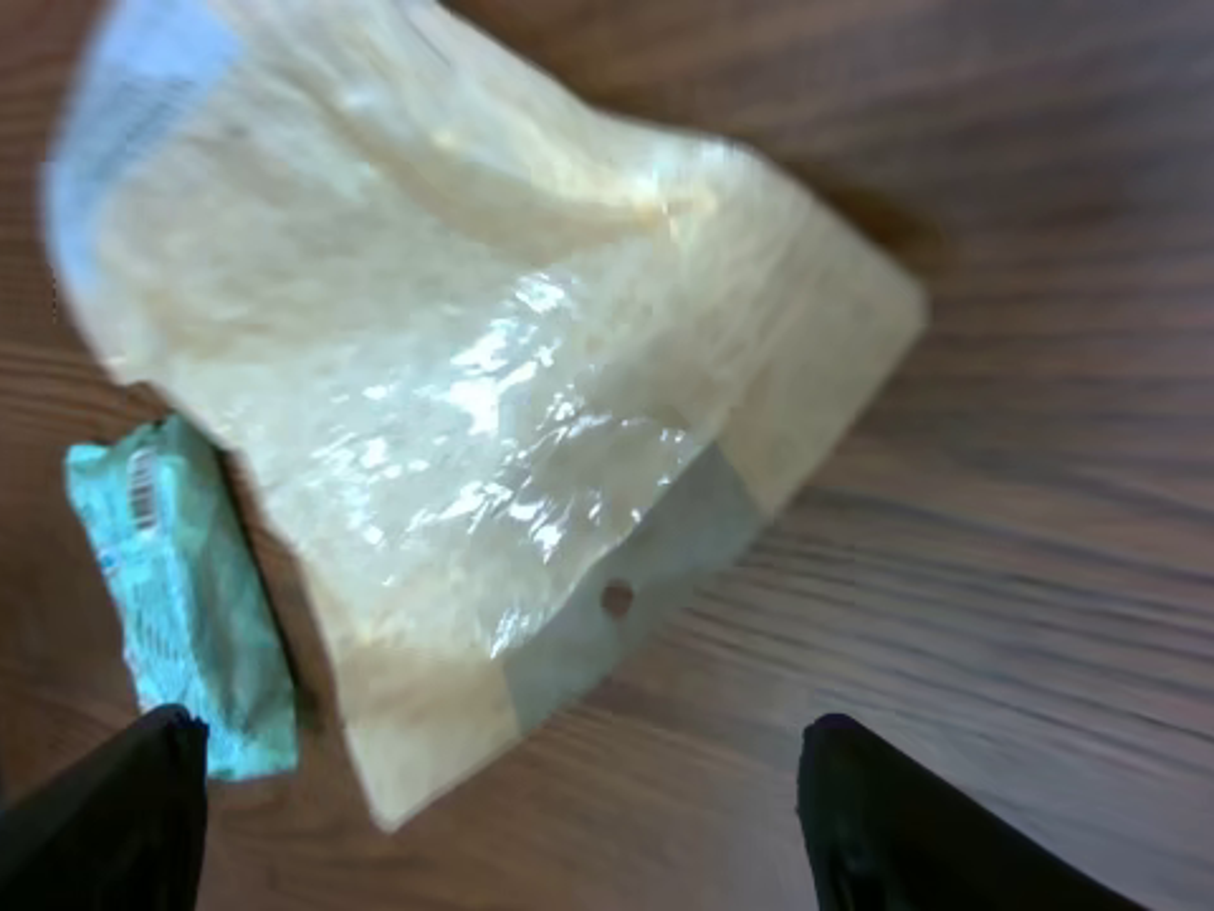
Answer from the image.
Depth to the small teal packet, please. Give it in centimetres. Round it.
26 cm
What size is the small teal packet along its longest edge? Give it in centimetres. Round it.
12 cm
